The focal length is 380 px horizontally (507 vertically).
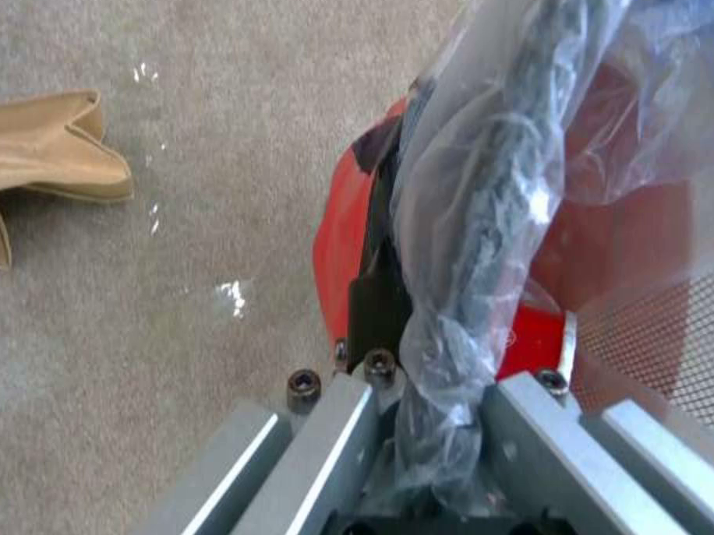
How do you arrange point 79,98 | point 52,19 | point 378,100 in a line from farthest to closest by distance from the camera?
point 378,100, point 52,19, point 79,98

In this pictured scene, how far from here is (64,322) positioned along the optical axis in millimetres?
311

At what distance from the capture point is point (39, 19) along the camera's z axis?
336 millimetres

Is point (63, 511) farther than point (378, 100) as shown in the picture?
No

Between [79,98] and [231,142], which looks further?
[231,142]

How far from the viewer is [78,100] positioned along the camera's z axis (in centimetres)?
28.5

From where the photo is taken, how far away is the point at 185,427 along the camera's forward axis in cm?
33.7

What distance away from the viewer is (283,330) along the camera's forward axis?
0.386m

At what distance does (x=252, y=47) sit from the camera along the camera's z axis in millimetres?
423

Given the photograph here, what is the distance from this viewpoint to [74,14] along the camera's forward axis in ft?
1.145

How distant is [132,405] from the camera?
1.055ft

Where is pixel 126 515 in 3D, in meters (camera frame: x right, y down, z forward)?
(-0.186, 0.150, 0.308)

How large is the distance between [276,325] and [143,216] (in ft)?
0.469

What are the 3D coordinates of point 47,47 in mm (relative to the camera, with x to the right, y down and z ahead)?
(-272, -145, 336)

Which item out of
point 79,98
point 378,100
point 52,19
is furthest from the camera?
point 378,100

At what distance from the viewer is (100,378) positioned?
0.315 m

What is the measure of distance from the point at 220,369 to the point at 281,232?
119 millimetres

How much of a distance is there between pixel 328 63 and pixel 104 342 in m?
0.327

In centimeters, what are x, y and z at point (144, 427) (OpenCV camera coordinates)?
(-18.0, 10.2, 32.3)

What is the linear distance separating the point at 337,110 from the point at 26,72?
292 millimetres

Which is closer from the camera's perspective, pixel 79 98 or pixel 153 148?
pixel 79 98

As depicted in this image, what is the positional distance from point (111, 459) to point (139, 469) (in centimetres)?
2.2

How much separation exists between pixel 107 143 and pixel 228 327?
165 mm
